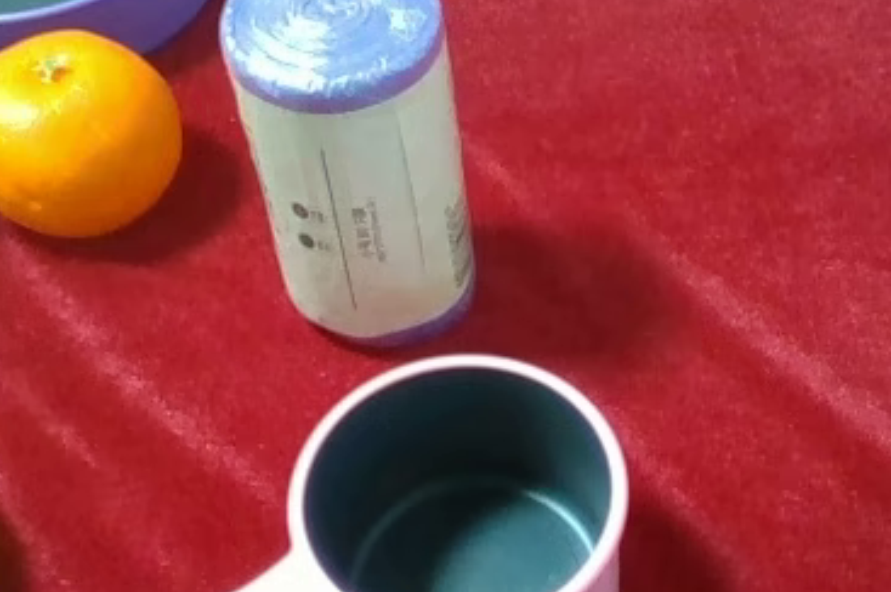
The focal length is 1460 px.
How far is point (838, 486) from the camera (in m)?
0.426
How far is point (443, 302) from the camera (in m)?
0.466
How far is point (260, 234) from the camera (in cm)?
51.2
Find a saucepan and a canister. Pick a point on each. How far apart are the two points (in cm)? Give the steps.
Saucepan: pixel (464, 534), depth: about 42.3 cm
Canister: pixel (350, 144), depth: about 40.3 cm
Offset in the image plane: about 11.5 cm
Depth offset = 42.3 - 40.3 = 2.0 cm
Straight-line distance = sqrt(offset in the image plane^2 + depth offset^2) = sqrt(11.5^2 + 2.0^2) = 11.7 cm
